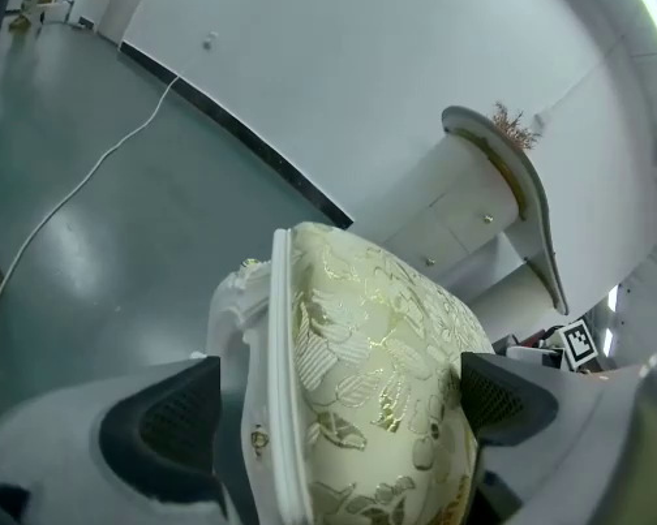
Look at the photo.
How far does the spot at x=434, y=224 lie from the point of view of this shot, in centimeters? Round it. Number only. 54
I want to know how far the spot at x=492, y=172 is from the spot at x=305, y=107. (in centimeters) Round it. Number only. 93
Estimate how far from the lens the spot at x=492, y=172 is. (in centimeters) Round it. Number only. 41
